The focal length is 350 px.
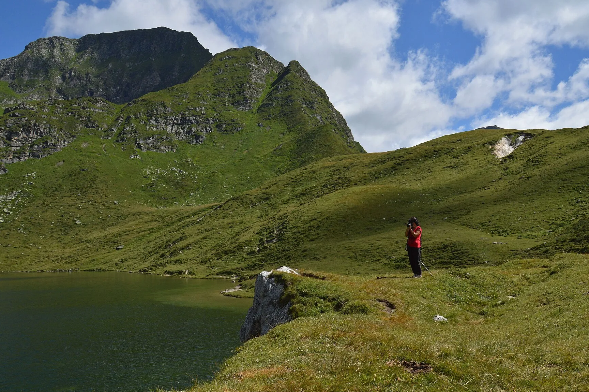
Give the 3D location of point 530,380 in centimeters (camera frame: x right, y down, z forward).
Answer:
(727, 566, 1049)

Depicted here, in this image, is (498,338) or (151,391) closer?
(151,391)

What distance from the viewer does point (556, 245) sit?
163 ft

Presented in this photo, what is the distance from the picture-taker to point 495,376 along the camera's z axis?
36.3 feet

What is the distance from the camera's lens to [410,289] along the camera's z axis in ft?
87.7

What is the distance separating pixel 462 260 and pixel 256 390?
5899cm

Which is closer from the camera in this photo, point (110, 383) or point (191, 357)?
point (110, 383)

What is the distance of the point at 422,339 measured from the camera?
15.8 meters

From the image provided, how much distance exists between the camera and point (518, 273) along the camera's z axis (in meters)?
32.0

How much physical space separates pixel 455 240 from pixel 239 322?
44464 mm

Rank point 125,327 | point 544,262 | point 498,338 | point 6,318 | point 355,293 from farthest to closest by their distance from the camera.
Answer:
point 6,318
point 125,327
point 544,262
point 355,293
point 498,338

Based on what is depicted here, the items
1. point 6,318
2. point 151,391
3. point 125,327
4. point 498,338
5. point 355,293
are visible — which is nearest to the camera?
point 151,391

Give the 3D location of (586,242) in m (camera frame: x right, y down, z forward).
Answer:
(37.74, 6.07, 43.84)

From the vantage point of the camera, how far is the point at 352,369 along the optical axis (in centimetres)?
1282

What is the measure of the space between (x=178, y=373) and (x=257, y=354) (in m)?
24.2

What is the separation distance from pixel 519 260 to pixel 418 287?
18.8 metres

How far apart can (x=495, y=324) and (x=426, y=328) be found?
459cm

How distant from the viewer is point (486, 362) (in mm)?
12449

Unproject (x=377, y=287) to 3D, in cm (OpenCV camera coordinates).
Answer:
(653, 715, 2692)

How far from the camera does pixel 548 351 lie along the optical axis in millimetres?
12933

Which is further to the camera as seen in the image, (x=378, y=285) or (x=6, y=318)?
(x=6, y=318)

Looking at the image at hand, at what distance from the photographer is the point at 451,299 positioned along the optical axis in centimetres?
2628

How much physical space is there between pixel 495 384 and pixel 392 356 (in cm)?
389
